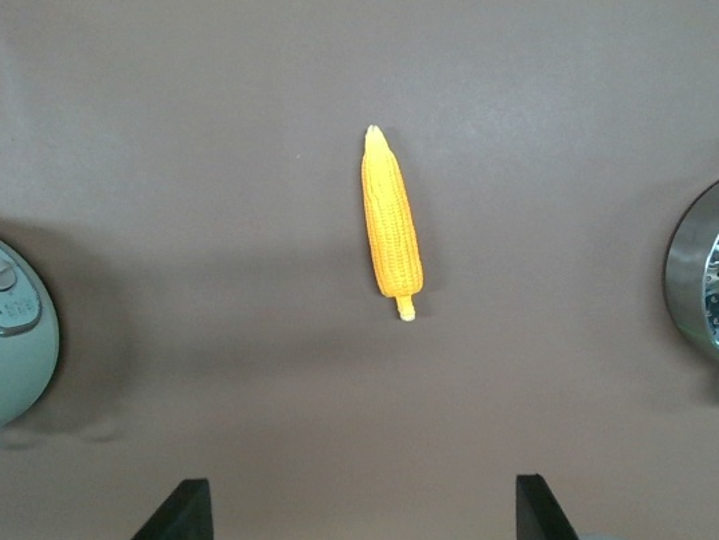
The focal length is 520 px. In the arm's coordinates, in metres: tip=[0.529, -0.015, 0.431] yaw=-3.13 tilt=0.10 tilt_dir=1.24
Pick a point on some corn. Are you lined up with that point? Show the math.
Corn: pixel (398, 265)
Going straight down, the gripper lands at: (397, 273)
Gap right in the picture ≈ 0.001 m
Gap up in the picture ≈ 0.008 m
Picture right, in the arm's axes = (cos(yaw), sin(yaw)) = (cos(-3.13), sin(-3.13)) = (-1.000, -0.012)
Picture up, in the arm's axes = (-sin(yaw), cos(yaw)) = (0.012, -1.000)
Move = gap right * picture right + gap up * picture up = 0.001 * (-1.000, -0.012) + 0.008 * (0.012, -1.000) = (-0.001, -0.008) m
New position = tip + move = (0.529, -0.015) + (-0.001, -0.008) = (0.528, -0.023) m
Length of the move = sqrt((-0.001)^2 + (-0.008)^2) = 0.008 m
Lined up (within 0.02 m)? 0.008 < 0.02, so yes
